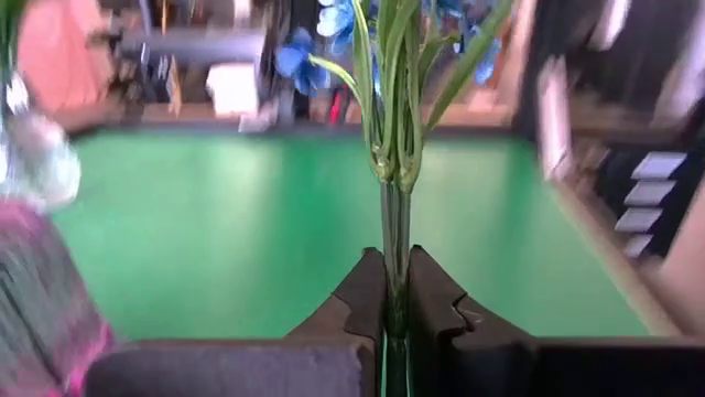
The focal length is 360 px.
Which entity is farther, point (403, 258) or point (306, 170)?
point (306, 170)

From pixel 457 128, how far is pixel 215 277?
413 millimetres

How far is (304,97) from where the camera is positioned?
0.566 m

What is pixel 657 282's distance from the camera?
0.245 meters

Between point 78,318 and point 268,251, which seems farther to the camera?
point 268,251

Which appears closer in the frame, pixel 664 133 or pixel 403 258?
pixel 403 258

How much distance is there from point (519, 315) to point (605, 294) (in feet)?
0.219

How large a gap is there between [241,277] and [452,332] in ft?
0.745

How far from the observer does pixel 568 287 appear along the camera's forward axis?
24.2 centimetres

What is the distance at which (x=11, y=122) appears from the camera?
1.138 feet

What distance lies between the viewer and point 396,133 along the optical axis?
0.346ft

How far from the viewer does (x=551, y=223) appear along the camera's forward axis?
0.320m

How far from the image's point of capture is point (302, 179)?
0.420 metres

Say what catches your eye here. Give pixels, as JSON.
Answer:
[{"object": "blue-blossomed sprig", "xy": [388, 131]}]

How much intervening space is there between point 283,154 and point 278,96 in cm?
12.1

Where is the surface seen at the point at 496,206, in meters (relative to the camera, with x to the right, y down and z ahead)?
(0.138, 0.005, 0.350)

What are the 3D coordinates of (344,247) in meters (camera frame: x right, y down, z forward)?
(-0.009, 0.037, 0.292)

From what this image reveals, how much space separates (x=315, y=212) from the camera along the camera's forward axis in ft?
1.137
